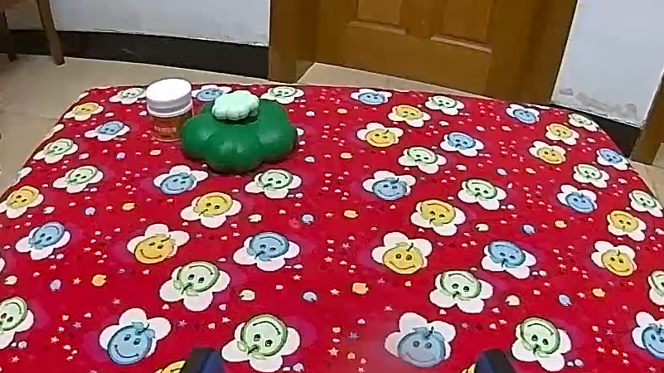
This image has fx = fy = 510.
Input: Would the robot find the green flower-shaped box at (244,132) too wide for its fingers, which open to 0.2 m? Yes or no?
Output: no
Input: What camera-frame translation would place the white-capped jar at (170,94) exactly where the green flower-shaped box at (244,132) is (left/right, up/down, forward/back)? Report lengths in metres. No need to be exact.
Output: 0.07 to the right, 0.04 down, 0.01 back
